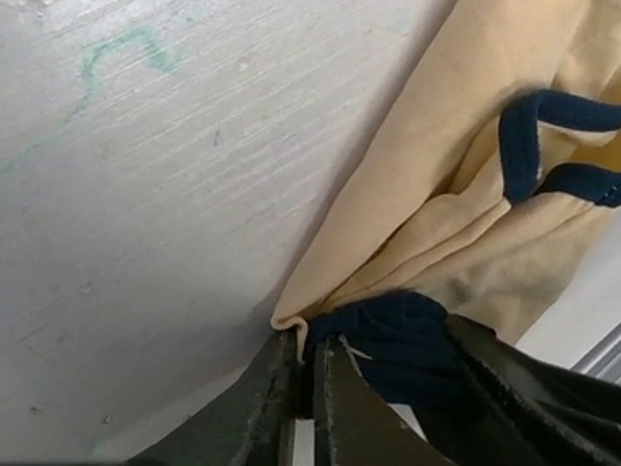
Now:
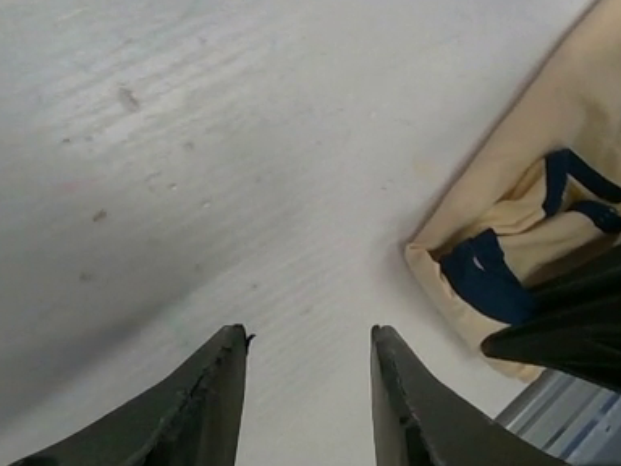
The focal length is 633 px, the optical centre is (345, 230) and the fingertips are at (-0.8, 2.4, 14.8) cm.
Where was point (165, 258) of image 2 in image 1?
[54, 424]
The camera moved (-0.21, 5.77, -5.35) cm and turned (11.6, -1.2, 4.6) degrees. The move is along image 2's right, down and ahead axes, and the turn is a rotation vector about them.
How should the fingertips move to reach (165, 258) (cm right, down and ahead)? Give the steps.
Match in image 1: (54, 424)
Lens distortion: small
Without the rotation = (54, 424) rotated by (-11.6, 1.2, -4.6) degrees = (67, 598)
Shift in y = 598 − 258 = 340 px
Pixels from centre = 598 − 230 = 368 px
Depth = (focal length × move down − pixels from centre × move ahead) ÷ shift = (633 × 5.77 − 368 × (-5.35)) ÷ 340 = (3652.41 − (-1968.8)) ÷ 340 = 5621.21 ÷ 340 = 16.5 cm
Right of the camera = (x − centre x) × depth ÷ focal length = (165 − 345) × 16.5 ÷ 633 = -4.7 cm
Down from the camera = (y − centre y) × depth ÷ focal length = (258 − 230) × 16.5 ÷ 633 = 0.7 cm
Offset = (right, down, depth) − fingertips = (-4.7, 0.7, 16.5) − (-0.8, 2.4, 14.8) = (-3.9, -1.7, 1.7) cm
If I closed now, would that point be between the fingertips? no
